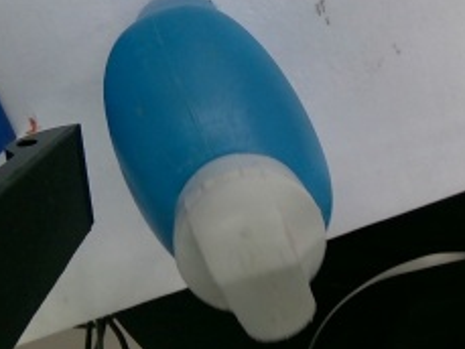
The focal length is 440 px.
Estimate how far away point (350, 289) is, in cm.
35.6
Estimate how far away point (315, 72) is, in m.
0.282
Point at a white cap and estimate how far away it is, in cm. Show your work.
Position in the image: (250, 232)
Edges: (249, 155), (249, 335)
Apparent span = 335 - 155 = 180 px
Physical span ≈ 3.7 cm
Distance = focal length * physical span / apparent span = 440 * 3.7 / 180 = 9.0 cm
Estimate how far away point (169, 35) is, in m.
0.111
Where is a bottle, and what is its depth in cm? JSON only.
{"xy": [220, 155], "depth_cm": 10.0}
